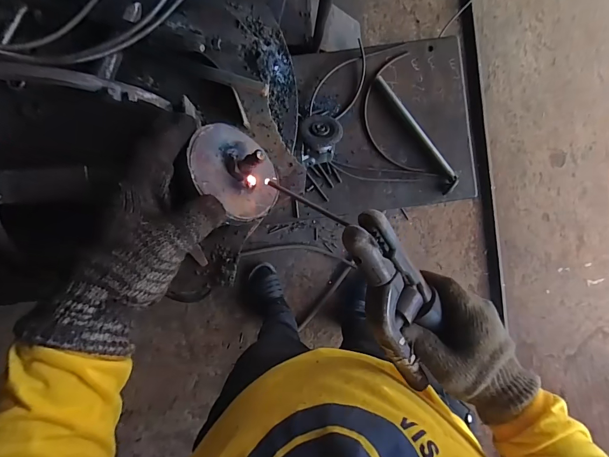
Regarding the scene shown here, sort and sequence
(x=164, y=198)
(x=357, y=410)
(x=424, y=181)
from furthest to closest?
(x=424, y=181) > (x=164, y=198) > (x=357, y=410)

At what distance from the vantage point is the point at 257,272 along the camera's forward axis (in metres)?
1.22

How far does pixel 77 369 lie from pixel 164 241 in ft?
0.33

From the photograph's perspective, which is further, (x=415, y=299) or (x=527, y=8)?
(x=527, y=8)

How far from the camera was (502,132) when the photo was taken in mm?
1180

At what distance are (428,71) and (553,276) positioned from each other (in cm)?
96.3

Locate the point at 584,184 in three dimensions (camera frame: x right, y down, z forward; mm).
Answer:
(1029, -164, 1221)

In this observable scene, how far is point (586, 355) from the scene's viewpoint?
1.23 m

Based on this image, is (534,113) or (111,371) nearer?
(111,371)

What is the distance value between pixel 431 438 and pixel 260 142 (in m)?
0.31

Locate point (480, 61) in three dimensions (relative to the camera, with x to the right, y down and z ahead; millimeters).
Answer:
(591, -560, 1155)

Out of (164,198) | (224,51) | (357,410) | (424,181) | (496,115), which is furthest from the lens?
(496,115)

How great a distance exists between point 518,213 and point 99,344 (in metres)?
1.29

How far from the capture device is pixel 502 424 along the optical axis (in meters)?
0.31

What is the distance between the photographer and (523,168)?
1.18m

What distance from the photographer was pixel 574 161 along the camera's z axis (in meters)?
1.21

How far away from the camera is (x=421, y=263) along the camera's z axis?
47.38 inches

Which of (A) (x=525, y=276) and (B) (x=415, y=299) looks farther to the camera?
(A) (x=525, y=276)

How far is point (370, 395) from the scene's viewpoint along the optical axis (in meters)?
0.28

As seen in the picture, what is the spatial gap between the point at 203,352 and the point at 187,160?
1070 millimetres

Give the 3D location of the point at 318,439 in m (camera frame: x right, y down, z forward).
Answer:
(0.010, 0.142, 0.243)

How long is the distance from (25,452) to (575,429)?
40.3cm

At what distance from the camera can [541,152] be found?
1.19m
